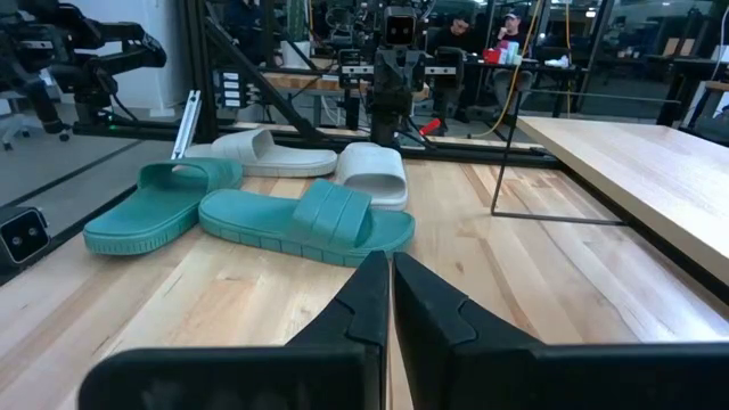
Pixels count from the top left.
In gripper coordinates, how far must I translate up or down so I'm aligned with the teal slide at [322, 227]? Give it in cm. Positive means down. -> 10.9
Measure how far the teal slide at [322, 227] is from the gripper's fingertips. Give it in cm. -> 29.1
